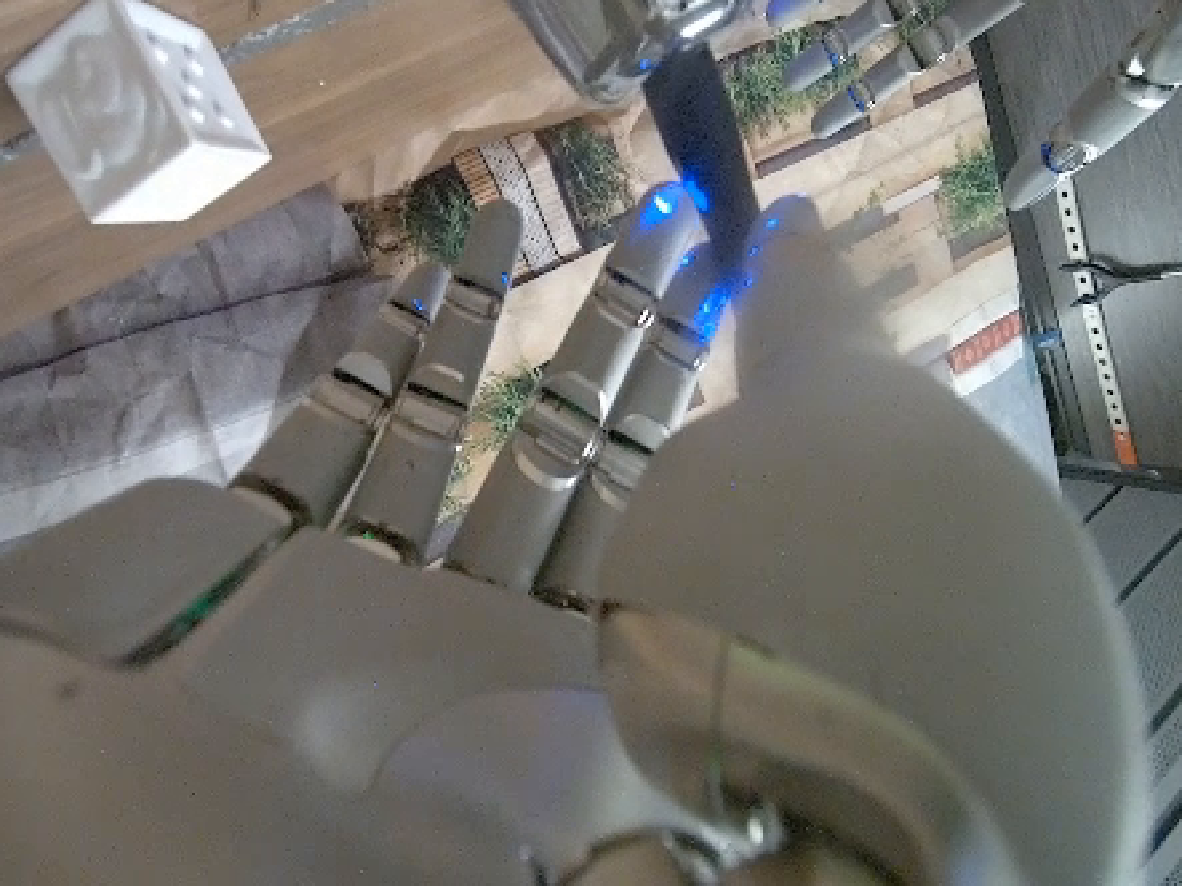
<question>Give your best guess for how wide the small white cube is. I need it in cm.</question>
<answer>7.1 cm.</answer>
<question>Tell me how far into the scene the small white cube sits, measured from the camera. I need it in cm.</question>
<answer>20.5 cm.</answer>
